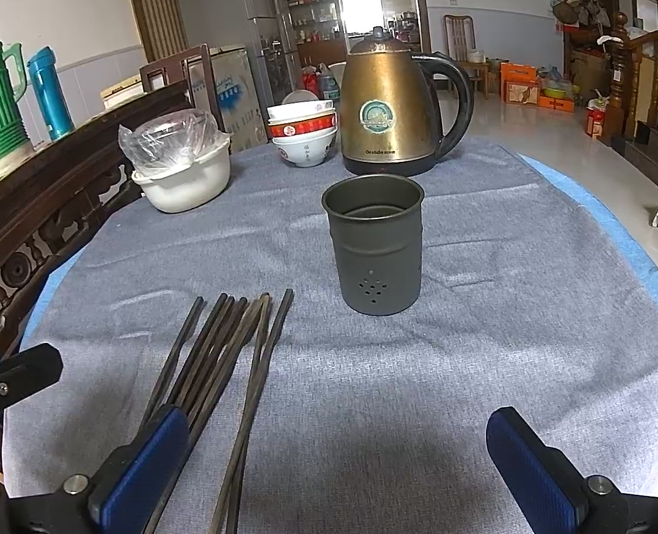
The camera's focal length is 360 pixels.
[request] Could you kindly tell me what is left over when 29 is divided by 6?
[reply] A remainder of five
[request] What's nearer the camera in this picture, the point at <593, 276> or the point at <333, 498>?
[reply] point at <333, 498>
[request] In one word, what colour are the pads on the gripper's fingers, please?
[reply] Blue
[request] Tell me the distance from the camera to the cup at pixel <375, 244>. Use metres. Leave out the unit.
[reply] 0.263
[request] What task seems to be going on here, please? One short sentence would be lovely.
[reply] The gripper seems to be about to pick up the chopsticks, perhaps to put them in the holder.
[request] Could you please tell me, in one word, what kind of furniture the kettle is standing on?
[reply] Table
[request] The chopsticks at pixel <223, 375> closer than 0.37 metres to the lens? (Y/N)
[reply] Y
